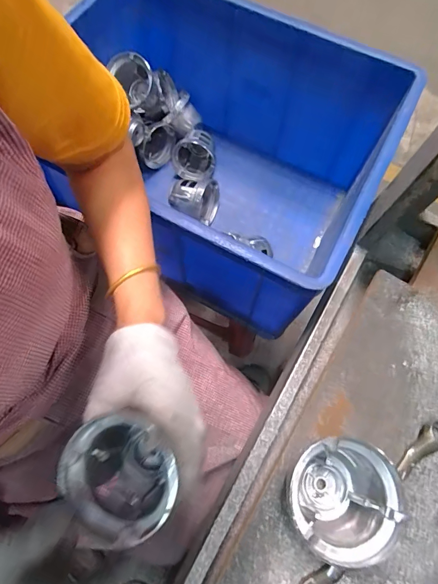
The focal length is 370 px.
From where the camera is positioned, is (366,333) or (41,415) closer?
(41,415)

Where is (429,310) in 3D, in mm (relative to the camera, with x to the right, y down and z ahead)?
(247, 22, 432)

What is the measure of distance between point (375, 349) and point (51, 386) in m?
0.351

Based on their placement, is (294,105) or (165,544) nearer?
(165,544)

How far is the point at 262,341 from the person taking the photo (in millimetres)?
1090

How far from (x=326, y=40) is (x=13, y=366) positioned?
606mm

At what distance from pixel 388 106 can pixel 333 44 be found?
0.138 metres

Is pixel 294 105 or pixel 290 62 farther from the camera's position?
pixel 294 105

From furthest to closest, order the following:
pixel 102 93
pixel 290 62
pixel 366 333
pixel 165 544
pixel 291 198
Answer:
pixel 291 198 → pixel 290 62 → pixel 165 544 → pixel 366 333 → pixel 102 93

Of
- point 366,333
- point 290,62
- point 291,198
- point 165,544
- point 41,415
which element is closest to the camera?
point 41,415

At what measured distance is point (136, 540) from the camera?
0.271 m

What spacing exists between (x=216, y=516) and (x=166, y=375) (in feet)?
0.675

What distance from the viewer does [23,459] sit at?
426mm

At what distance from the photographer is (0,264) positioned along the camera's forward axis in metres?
0.224

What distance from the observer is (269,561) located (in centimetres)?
34.7

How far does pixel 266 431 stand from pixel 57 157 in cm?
35.8

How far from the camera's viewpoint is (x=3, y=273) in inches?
9.01

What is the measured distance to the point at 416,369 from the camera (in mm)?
409

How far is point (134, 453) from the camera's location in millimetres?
346

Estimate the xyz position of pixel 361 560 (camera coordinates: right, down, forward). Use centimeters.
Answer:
(11.1, 20.8, 28.7)

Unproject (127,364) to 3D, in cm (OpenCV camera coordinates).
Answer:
(-7.8, 6.2, 31.5)

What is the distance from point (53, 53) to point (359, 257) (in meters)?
0.423

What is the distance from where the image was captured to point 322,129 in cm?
73.1
